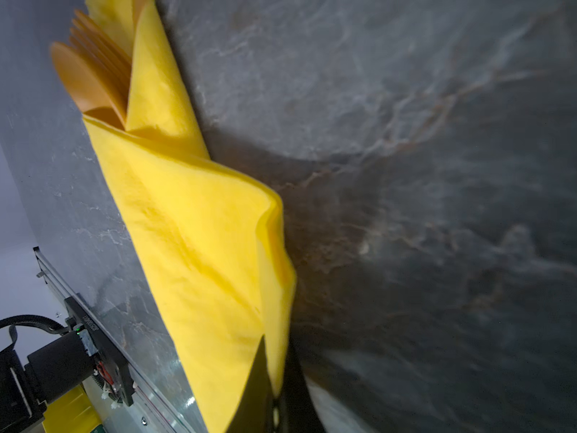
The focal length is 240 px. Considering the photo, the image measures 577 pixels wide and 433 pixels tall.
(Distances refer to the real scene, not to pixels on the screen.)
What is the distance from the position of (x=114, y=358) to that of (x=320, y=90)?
354 mm

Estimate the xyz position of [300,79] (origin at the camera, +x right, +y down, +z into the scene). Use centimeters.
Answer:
(0.3, -3.4, 6.3)

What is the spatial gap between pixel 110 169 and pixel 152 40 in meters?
0.058

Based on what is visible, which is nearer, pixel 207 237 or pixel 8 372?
pixel 207 237

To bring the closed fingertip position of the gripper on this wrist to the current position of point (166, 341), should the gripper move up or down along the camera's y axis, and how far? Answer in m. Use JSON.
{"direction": "down", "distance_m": 0.038}

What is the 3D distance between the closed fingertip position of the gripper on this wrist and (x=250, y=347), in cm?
1.3

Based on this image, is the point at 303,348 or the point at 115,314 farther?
the point at 115,314

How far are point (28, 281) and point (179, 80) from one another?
0.695m

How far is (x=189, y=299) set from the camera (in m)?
0.111

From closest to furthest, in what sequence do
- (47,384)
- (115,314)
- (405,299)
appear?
1. (405,299)
2. (115,314)
3. (47,384)

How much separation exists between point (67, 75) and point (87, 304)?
0.317 meters

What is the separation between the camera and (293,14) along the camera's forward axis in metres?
0.059

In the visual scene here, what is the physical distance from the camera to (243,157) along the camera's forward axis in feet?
0.267

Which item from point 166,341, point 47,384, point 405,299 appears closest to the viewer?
point 405,299

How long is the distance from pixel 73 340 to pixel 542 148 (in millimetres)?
450

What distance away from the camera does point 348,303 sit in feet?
0.247

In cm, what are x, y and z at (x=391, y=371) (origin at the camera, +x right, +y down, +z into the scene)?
(3.0, 4.2, 7.4)

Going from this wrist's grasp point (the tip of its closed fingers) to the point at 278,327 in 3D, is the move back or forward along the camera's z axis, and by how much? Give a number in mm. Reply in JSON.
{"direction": "back", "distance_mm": 25}

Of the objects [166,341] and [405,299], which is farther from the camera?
[166,341]

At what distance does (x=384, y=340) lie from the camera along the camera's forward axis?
72 mm

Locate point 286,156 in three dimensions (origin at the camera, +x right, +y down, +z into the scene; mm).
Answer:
(-1, -17, 72)

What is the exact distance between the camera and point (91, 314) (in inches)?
12.61

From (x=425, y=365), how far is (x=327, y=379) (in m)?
0.036

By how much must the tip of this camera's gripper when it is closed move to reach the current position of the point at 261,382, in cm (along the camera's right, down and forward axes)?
(-0.1, -0.4, -2.7)

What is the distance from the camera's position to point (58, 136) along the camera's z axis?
191 millimetres

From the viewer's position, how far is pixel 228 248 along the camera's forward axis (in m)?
0.087

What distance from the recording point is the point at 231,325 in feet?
0.342
